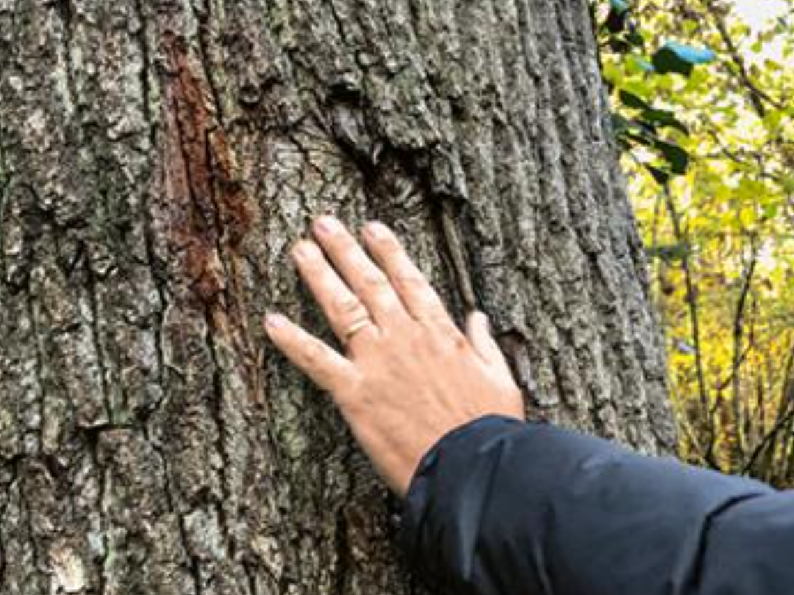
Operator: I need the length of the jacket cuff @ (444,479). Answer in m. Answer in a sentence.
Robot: Based on the photo, the length of the jacket cuff @ (444,479) is estimated at 0.105 m.
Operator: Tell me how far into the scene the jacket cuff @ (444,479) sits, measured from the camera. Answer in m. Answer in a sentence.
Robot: The photo places the jacket cuff @ (444,479) at a depth of 1.140 m.
